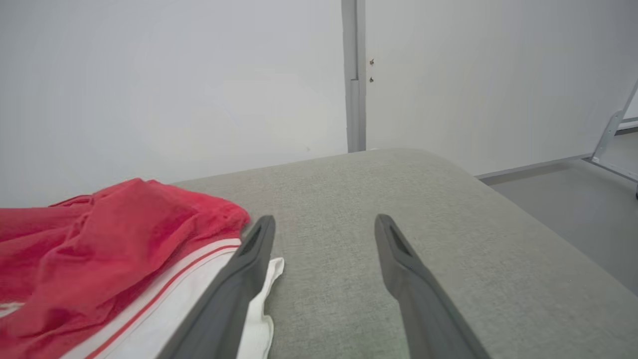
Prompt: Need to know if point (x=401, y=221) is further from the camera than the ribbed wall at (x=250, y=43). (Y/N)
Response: This photo doesn't show any ribbed wall.

Prompt: Of the two, point (x=305, y=285) and point (x=131, y=63), which one is farther back? Use a full sentence.
Response: Of point (x=305, y=285) and point (x=131, y=63), the more distant from the viewpoint is point (x=131, y=63).

Prompt: The pale wall at (x=174, y=74) further away than point (x=463, y=32)? (Y/N)
Response: N

